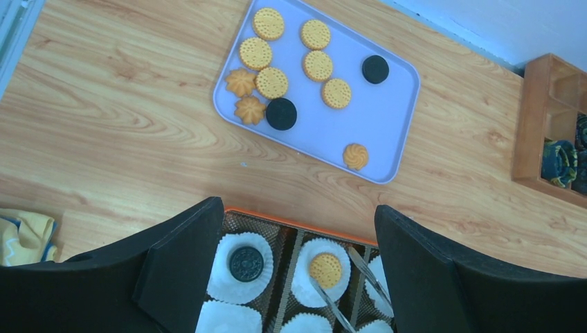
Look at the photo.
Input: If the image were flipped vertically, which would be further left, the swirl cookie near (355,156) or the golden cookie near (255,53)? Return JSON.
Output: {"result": "the golden cookie"}
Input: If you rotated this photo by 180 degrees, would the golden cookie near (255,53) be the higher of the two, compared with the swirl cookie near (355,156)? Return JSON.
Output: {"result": "no"}
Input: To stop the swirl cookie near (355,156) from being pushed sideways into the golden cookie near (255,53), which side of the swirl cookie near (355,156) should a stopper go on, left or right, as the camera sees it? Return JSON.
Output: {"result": "left"}
